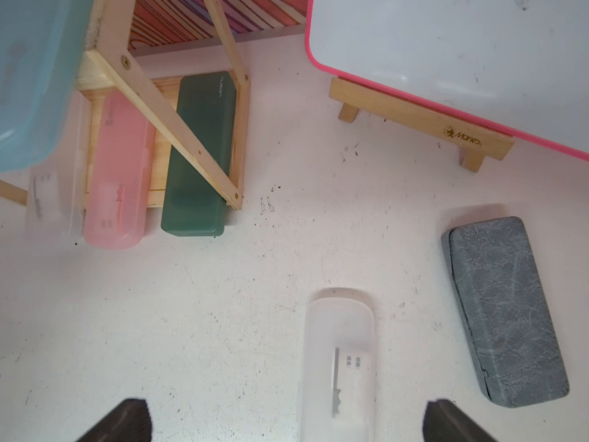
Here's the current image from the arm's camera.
1. Of the pink case at pixel 118,192 and the grey block at pixel 489,254, which one is farther from the gripper's fingertips?
The pink case
2. Should the gripper go up or down in the frame to approach the dark green case at pixel 207,101?
Up
3. Toward which side of the frame must the grey block at pixel 489,254 be moved to get to the dark green case at pixel 207,101? Say left or right.
Left
